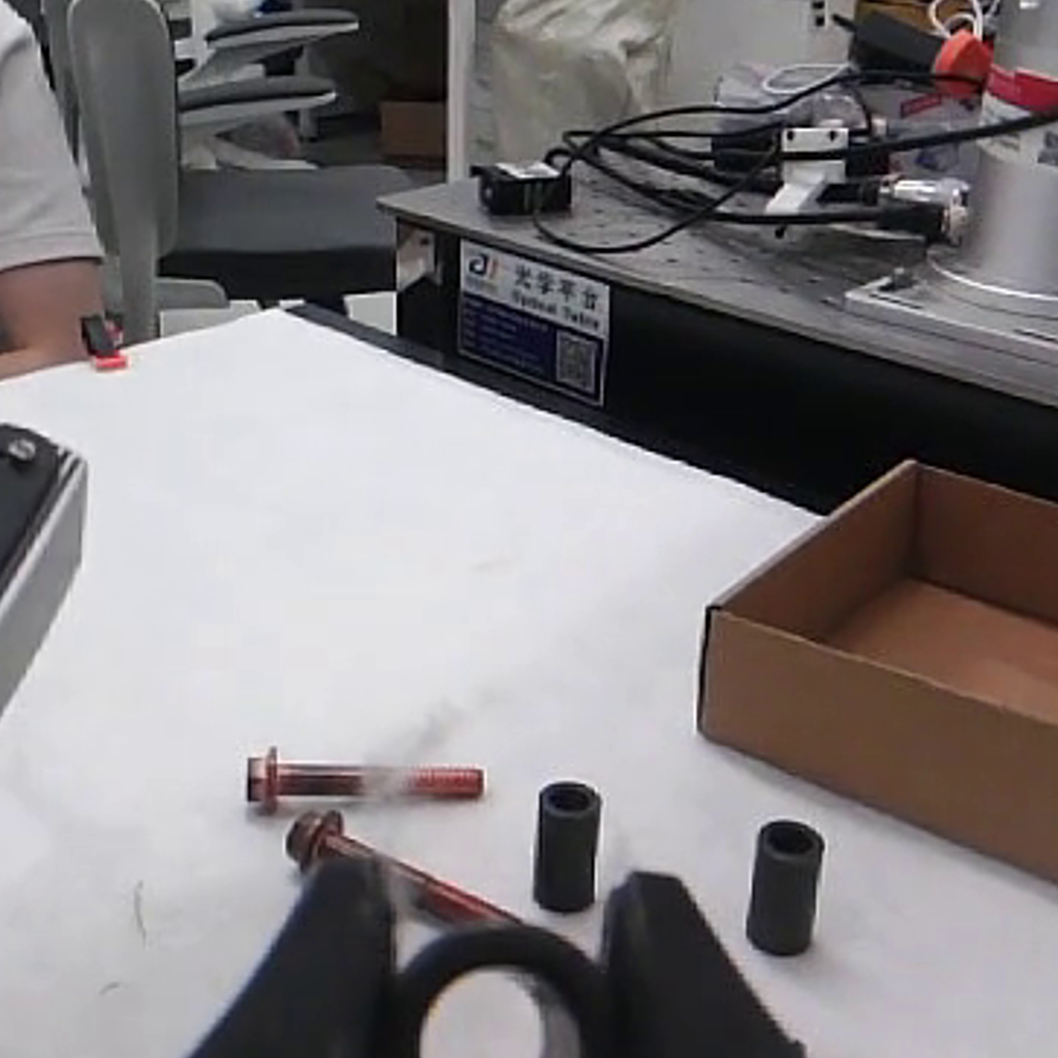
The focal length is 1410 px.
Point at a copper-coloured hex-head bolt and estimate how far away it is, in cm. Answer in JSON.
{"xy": [272, 779], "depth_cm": 42.2}
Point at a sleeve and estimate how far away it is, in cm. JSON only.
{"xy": [24, 205], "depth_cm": 110.9}
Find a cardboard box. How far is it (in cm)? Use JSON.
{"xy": [1056, 686], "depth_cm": 49.1}
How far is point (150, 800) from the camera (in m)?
0.429
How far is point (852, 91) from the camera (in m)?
0.816
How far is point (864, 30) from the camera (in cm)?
84.2
